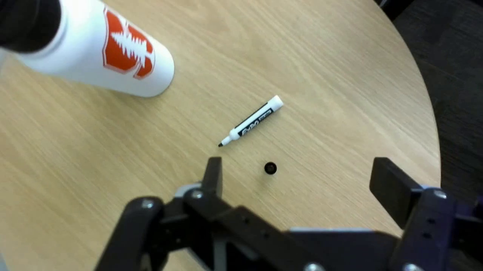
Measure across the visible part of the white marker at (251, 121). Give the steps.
Actual span ~ 11.9 cm
Edge pixels: (219, 146), (280, 99)
Apparent span = sqrt((280 - 219)**2 + (146 - 99)**2) = 77 px
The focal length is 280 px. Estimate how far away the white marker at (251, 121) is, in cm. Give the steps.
Distance = focal length * actual span / apparent span = 280 * 11.9 / 77 = 43.3 cm
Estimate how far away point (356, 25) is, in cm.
40.8
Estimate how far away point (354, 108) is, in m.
0.413
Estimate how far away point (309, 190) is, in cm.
42.5
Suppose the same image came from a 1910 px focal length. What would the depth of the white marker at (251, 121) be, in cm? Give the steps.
Distance = focal length * actual span / apparent span = 1910 * 11.9 / 77 = 295.2 cm
